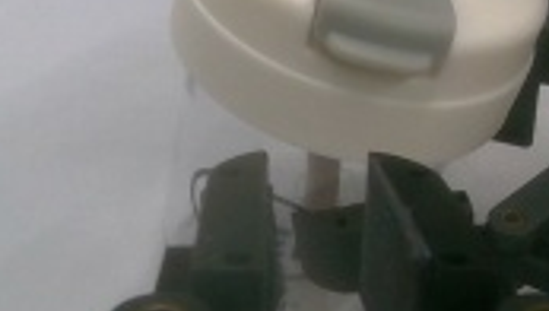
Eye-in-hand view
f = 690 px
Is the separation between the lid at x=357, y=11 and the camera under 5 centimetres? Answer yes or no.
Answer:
No.
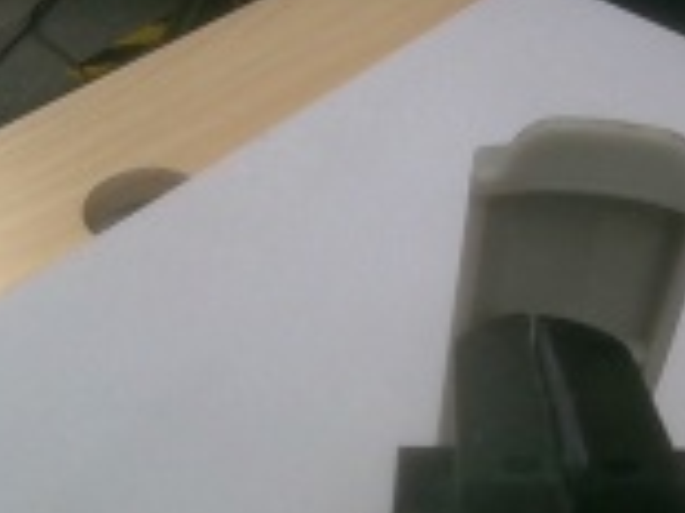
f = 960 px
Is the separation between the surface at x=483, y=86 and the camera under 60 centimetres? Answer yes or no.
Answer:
Yes.
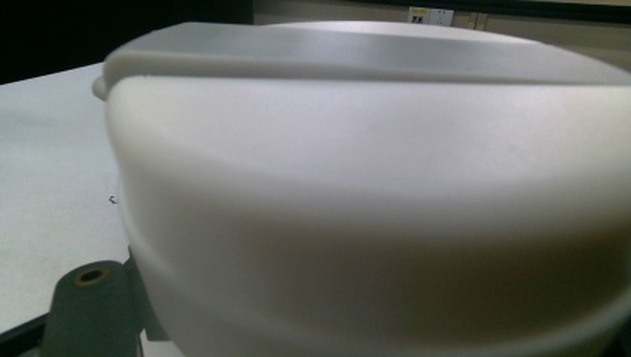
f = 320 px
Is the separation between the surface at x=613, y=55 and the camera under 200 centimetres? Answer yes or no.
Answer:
Yes.
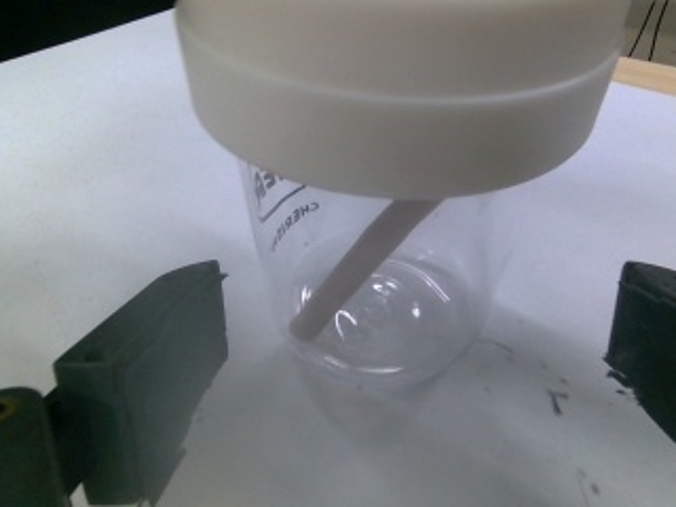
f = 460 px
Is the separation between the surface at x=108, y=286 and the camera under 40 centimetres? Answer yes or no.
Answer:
Yes.
